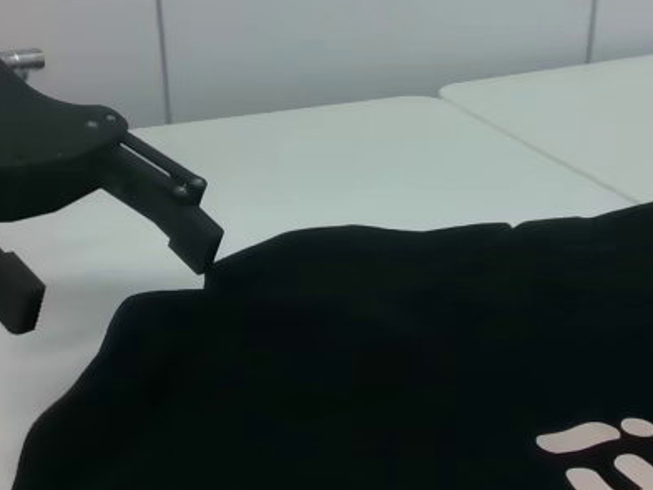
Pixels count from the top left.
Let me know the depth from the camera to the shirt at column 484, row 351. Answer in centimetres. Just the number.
45
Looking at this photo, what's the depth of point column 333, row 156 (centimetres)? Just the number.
70
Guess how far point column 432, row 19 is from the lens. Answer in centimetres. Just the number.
87
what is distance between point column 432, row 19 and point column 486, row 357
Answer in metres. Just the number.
0.49
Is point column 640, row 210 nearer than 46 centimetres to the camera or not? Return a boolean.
false
